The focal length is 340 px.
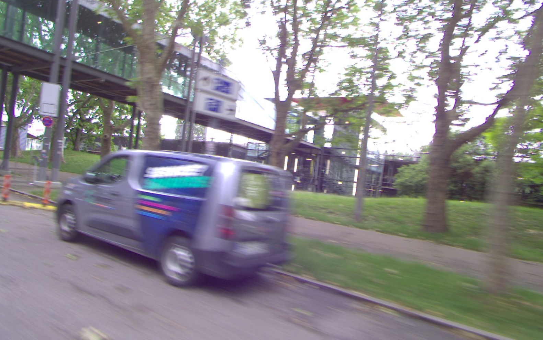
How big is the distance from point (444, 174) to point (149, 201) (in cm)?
1049

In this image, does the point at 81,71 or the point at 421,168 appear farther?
the point at 421,168

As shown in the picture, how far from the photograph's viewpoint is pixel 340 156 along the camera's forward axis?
3307cm

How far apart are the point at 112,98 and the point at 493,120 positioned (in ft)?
65.7

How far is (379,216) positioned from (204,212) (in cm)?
1215

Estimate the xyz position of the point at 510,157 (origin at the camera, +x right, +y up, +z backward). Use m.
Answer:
(3.69, 0.19, -5.08)

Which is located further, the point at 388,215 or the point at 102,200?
the point at 388,215

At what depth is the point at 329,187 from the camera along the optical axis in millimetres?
35037

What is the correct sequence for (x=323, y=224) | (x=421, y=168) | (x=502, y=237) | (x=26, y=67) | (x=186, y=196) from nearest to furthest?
(x=186, y=196) → (x=502, y=237) → (x=323, y=224) → (x=26, y=67) → (x=421, y=168)

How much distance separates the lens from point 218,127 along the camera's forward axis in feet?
91.5

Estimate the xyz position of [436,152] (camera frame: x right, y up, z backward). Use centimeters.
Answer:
(595, 58, -1196)

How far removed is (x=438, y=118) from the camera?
38.9 feet

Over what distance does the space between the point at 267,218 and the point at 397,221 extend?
11047mm

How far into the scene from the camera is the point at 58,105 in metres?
14.0

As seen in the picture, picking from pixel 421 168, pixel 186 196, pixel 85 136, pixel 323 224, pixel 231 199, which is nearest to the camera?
pixel 231 199

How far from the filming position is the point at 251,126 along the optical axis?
80.2ft

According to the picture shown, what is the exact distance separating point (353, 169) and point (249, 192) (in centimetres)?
3049

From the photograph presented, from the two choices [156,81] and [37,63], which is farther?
[37,63]

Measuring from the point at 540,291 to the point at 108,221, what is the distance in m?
7.78

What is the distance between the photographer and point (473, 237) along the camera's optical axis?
1170 cm

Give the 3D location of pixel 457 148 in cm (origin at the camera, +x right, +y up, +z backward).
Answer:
(649, 71, -1157)

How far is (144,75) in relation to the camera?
10.2 m

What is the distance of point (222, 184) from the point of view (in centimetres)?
442
